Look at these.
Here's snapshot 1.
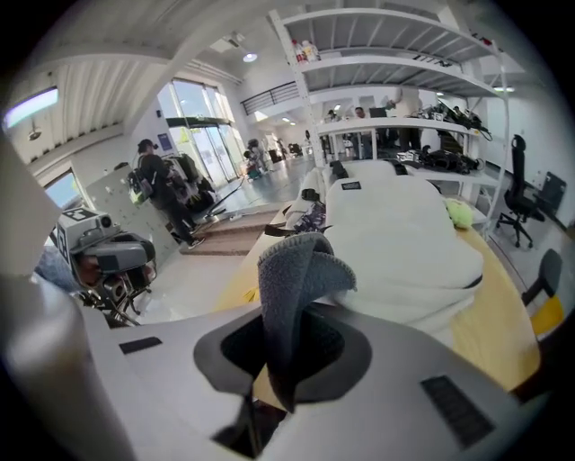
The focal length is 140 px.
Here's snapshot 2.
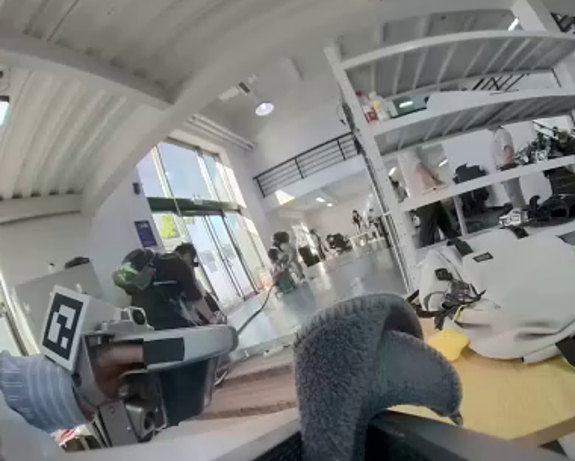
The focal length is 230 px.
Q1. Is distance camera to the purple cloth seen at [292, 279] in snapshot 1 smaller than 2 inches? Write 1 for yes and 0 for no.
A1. 0

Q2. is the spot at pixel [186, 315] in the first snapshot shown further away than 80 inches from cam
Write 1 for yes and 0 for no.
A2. 0

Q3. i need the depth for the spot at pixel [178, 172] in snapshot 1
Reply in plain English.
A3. Estimated at 94.1 inches.

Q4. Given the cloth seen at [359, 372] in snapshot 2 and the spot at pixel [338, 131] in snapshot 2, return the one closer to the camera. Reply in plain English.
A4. The cloth seen at [359, 372] in snapshot 2 is the nearer one.

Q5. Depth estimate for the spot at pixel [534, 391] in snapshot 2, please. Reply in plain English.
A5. 4.8 inches.

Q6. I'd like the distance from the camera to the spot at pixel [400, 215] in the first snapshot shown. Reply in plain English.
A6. Maybe 7.7 inches.

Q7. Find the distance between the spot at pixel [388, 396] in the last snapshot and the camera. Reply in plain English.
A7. 2.5 inches, roughly.

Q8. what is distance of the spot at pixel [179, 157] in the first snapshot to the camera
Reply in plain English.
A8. I'd estimate 93.9 inches.

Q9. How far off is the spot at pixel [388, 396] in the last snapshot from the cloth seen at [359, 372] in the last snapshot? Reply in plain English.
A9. It's about 0.7 inches.

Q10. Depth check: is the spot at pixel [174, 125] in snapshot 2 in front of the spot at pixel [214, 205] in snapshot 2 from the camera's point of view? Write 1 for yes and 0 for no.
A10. 1

